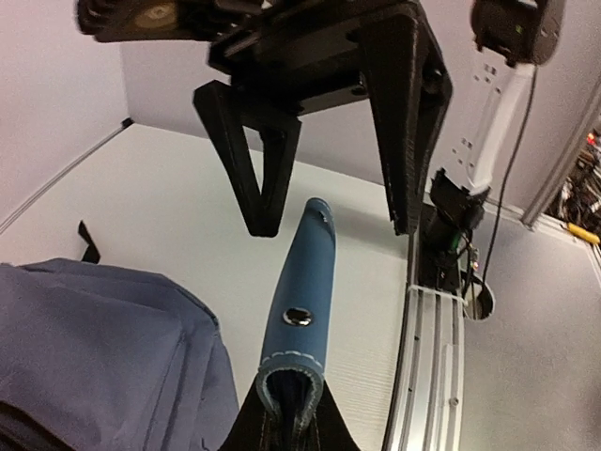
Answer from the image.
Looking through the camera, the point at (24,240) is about 42.9 centimetres away.
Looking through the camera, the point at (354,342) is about 39.2 centimetres away.
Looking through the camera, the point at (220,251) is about 47.8 centimetres away.
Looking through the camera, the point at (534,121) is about 49.3 centimetres away.
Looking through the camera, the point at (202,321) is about 29.8 centimetres away.
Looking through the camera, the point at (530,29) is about 22.1 centimetres away.
